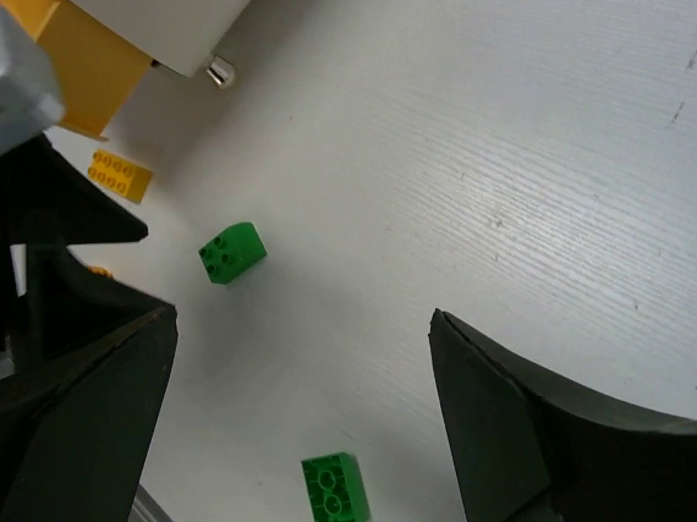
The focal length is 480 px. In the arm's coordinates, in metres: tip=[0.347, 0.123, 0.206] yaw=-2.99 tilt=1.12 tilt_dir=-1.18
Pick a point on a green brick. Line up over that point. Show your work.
Green brick: at (335, 485)
Spot straight below the gripper: (441, 339)
Error right in the picture ≈ -0.069 m
Error up in the picture ≈ -0.097 m
Picture right, in the arm's axes = (cos(yaw), sin(yaw)) = (cos(-2.99), sin(-2.99)) = (-0.989, -0.151)
Picture up, in the arm's axes = (-sin(yaw), cos(yaw)) = (0.151, -0.989)
Move = error right · picture right + error up · picture up = -0.069 · (-0.989, -0.151) + (-0.097) · (0.151, -0.989) = (0.054, 0.106) m
Target = tip + move = (0.347, 0.123) + (0.054, 0.106) = (0.401, 0.229) m
Distance to move = √(0.054² + 0.106²) = 0.119 m
Lined up before moving (within 0.02 m)? 0.119 ≥ 0.02, so no
